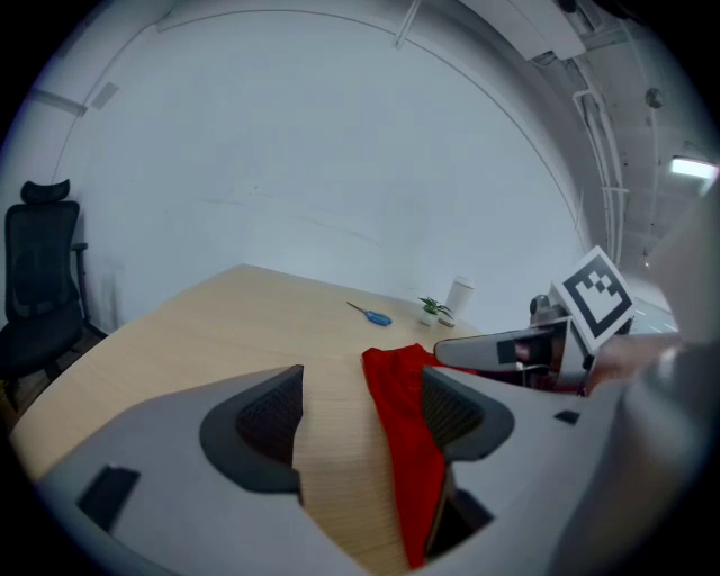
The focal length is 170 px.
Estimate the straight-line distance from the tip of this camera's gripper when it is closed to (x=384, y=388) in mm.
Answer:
136

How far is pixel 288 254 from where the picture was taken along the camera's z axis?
60.7 cm

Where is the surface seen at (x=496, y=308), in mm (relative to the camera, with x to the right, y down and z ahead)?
(957, 157, 1034)

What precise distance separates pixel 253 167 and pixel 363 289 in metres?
0.648

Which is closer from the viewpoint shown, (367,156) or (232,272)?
(232,272)

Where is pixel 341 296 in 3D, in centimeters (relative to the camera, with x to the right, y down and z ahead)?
(-7.2, 3.1, 56.3)

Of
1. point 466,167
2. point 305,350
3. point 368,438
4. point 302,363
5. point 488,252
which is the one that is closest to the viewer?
point 368,438

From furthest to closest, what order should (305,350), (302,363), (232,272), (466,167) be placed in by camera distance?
(466,167) > (232,272) > (305,350) > (302,363)

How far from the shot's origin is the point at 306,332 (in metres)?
0.307

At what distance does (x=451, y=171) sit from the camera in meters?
0.657

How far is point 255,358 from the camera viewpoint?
201mm

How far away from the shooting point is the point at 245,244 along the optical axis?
1.814 feet

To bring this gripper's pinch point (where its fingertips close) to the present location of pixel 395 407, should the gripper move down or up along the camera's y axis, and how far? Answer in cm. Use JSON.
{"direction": "down", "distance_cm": 10.0}

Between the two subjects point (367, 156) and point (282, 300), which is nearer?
point (282, 300)

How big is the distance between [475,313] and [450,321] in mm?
548

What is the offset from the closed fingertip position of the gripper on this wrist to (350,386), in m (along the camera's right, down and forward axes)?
(-0.025, 0.081, 0.100)

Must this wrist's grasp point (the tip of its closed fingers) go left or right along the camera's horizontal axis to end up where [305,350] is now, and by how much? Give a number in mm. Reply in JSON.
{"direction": "left", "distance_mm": 100}

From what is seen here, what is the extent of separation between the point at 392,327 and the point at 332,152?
646 mm

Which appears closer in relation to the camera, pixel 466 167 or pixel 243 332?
pixel 243 332

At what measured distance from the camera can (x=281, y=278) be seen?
1.804 feet

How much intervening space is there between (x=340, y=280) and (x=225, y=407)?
2.152 feet

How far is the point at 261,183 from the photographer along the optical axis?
0.505 m

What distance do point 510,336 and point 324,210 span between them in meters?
0.637

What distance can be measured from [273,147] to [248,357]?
0.683 metres

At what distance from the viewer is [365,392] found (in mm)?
206

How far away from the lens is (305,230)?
59.6 centimetres

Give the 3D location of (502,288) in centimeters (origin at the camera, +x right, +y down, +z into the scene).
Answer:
(96.5, 1.1, 98.9)
